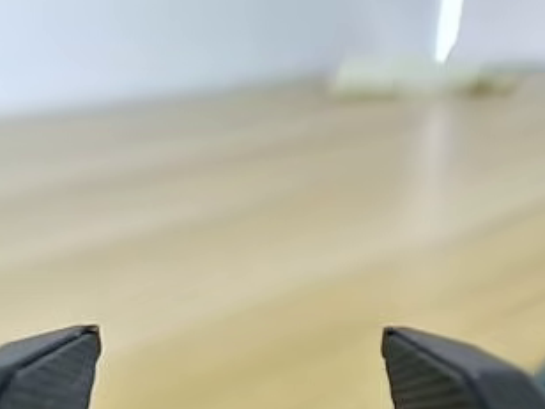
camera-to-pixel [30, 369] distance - 7.0 centimeters
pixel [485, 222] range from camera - 33.1 centimeters
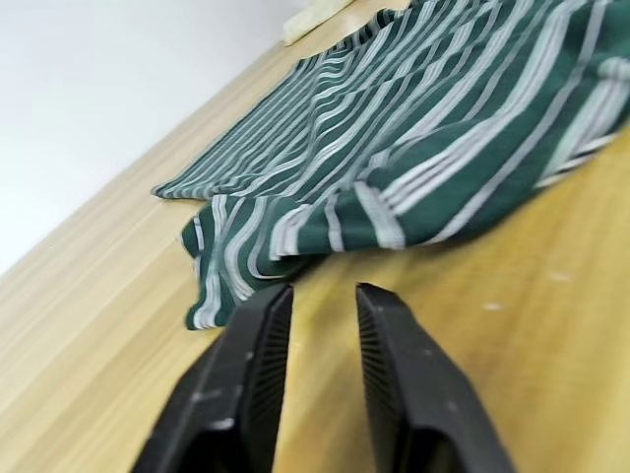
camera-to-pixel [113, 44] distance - 50.5 centimeters
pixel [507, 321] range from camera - 10.3 centimeters
